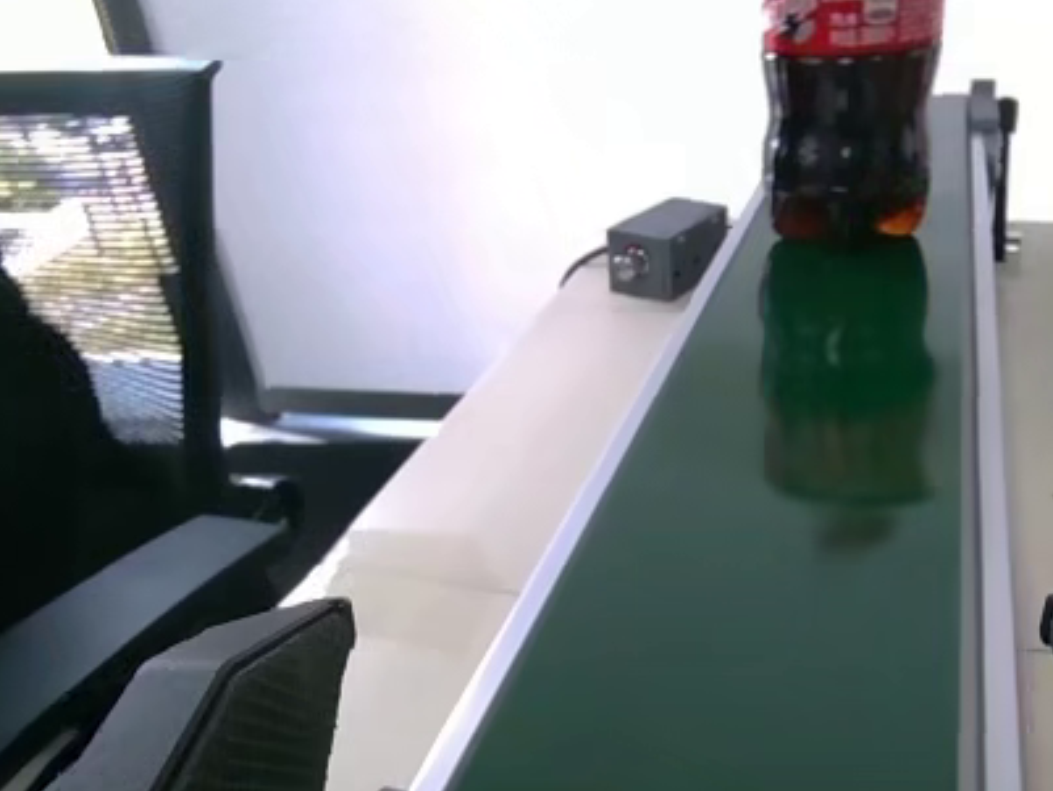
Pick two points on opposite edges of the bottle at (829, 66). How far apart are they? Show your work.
Actual size ≈ 5.7 cm
Endpoints: (765, 65), (933, 70)
Apparent size = √((933 − 765)² + (70 − 65)²) = 168 px
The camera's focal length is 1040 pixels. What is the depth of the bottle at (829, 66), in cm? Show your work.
Distance = focal length × actual size ÷ apparent size = 1040 × 5.7 ÷ 168 = 35.3 cm
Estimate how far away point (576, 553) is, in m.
0.22
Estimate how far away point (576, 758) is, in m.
0.17
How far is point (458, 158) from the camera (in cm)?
91.2
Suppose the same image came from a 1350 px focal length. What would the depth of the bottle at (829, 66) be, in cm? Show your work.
Distance = focal length × actual size ÷ apparent size = 1350 × 5.7 ÷ 168 = 45.8 cm
